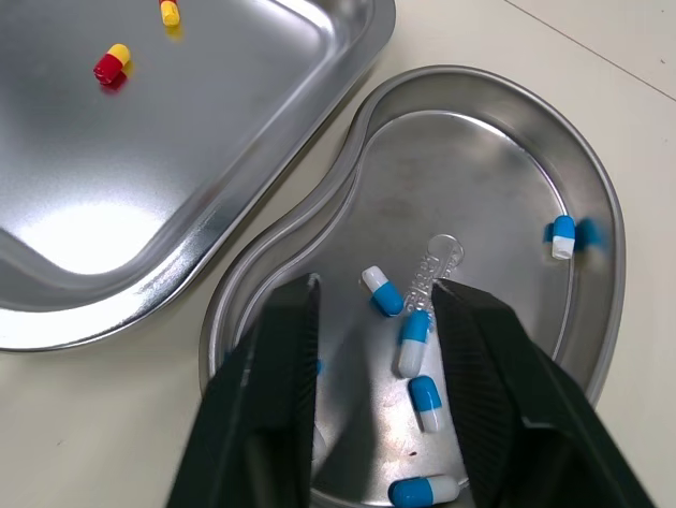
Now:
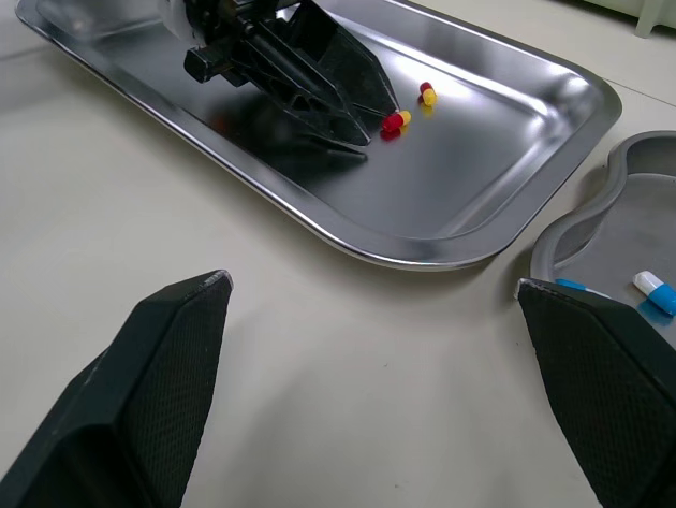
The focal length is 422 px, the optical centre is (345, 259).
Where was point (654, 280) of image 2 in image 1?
[379, 278]
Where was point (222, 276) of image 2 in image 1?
on the gripper
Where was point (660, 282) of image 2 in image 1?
[385, 280]
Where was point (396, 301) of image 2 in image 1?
[81, 353]
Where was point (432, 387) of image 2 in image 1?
[111, 459]
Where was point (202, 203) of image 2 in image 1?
out of view
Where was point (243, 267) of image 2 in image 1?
out of view
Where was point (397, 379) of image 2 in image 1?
[69, 459]
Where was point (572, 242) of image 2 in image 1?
[286, 250]
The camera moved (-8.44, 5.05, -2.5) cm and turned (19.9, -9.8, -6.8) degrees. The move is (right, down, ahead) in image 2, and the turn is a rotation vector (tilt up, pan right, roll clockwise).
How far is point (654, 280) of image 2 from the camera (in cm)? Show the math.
In image 1: (379, 278)
Lens distortion: small
With the camera's turn undone = (379, 278) rotated by (-19.9, 9.8, 6.8) degrees = (448, 446)
Parallax in x = 448 − 654 = -206 px
Pixels from centre = 448 − 345 = 103 px
Depth = (focal length × move right − pixels from centre × move ahead) / parallax = (422 × (-8.44) − 103 × (-2.5)) / (-206) = (-3561.68 − (-257.5)) / (-206) = -3304.18 / (-206) = 16.0 cm
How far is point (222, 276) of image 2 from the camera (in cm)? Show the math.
In image 1: it moves with the camera, so can't triangulate
Estimated depth ≈ 9.8 cm
